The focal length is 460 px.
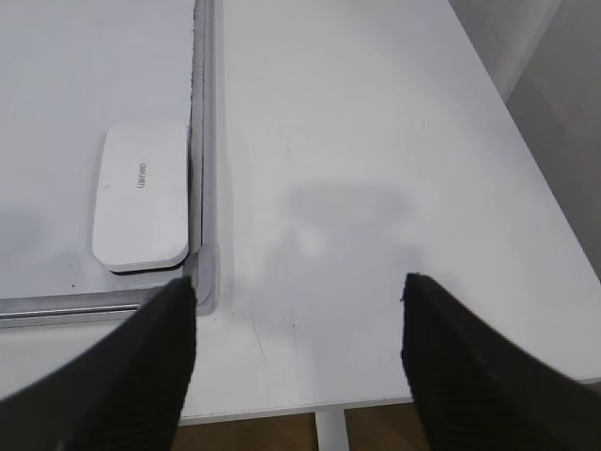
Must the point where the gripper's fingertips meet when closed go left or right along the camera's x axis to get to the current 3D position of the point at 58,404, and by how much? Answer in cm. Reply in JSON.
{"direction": "left", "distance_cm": 3.4}

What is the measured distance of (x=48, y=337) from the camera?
301 mm

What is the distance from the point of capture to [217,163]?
39.6cm

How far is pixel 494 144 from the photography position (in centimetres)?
43.5

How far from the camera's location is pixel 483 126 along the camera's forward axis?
0.45 m

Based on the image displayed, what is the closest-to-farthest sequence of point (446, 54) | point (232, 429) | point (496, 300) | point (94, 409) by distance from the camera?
1. point (94, 409)
2. point (232, 429)
3. point (496, 300)
4. point (446, 54)

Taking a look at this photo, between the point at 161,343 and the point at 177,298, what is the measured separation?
0.01m

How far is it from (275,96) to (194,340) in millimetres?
363

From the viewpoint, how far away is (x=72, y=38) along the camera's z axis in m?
0.47

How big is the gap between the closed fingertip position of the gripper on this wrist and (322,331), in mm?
205

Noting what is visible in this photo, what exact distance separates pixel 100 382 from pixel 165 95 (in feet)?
1.29

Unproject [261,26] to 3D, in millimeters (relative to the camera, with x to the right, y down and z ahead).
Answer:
(-46, -203, 518)

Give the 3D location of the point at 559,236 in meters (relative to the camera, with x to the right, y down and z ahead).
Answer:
(0.208, 0.023, 0.377)

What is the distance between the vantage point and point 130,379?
76 millimetres

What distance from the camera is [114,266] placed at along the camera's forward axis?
0.30m

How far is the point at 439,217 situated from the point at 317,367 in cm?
16.2

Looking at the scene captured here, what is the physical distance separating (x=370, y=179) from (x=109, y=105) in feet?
0.80

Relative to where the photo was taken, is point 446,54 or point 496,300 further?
point 446,54

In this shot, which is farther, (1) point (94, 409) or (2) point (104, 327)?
(2) point (104, 327)

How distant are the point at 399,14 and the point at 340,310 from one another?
0.39 metres

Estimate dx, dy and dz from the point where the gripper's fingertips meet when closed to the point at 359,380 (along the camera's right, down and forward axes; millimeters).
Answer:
(38, 85, 178)

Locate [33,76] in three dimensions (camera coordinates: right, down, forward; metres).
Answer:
(-0.252, -0.123, 0.435)

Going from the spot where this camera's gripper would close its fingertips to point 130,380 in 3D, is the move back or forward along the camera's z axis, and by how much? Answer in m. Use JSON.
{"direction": "back", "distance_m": 0.045}

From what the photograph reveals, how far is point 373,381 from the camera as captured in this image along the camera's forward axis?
29.9 centimetres

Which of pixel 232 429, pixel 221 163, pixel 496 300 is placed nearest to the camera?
pixel 232 429

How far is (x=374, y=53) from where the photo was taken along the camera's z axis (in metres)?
0.51
